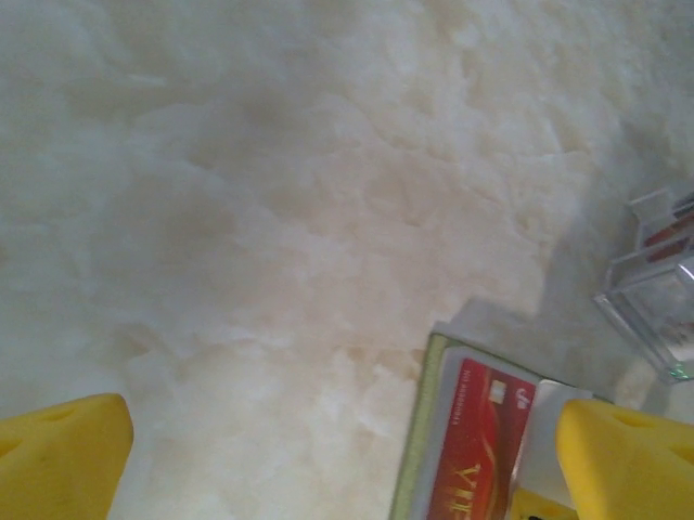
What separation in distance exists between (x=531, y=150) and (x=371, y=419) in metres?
0.204

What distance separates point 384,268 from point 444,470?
102 mm

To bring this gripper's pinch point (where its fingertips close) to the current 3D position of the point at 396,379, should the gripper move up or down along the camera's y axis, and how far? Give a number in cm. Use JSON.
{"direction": "down", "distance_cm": 2.2}

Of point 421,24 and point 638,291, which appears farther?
point 638,291

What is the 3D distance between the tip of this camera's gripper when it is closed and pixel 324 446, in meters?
0.103

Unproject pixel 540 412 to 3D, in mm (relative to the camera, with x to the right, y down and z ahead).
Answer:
(111, 82, 234)

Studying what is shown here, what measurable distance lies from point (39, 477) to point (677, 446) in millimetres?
105

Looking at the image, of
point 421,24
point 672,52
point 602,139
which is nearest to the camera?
point 421,24

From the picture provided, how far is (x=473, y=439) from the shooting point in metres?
0.211

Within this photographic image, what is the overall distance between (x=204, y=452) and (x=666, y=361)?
32.0cm

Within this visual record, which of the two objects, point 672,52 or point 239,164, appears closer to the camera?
point 239,164

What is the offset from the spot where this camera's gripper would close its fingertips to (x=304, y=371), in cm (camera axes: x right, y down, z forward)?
(-1.6, 1.3, 9.3)

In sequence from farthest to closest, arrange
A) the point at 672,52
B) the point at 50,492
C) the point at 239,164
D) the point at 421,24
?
the point at 672,52
the point at 421,24
the point at 239,164
the point at 50,492

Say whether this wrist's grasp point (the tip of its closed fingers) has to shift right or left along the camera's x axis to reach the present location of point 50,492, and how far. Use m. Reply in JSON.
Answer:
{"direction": "left", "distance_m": 0.049}

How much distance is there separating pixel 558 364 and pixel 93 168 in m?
0.270

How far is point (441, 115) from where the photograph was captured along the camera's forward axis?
0.814ft

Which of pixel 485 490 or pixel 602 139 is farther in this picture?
pixel 602 139

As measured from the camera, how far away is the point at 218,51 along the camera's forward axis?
0.626 feet

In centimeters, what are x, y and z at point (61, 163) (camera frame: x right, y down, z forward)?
(-10.3, -3.7, 15.6)

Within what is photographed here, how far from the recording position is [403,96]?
237mm

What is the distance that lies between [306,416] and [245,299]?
0.057 m

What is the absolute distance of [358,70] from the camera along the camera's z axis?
0.737 ft

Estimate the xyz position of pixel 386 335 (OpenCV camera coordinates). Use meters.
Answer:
(0.023, 0.035, 0.209)

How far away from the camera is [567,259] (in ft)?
0.923

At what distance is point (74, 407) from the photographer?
8.4 centimetres

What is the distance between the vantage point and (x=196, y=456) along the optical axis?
162 mm

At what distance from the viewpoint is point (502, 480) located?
0.215 meters
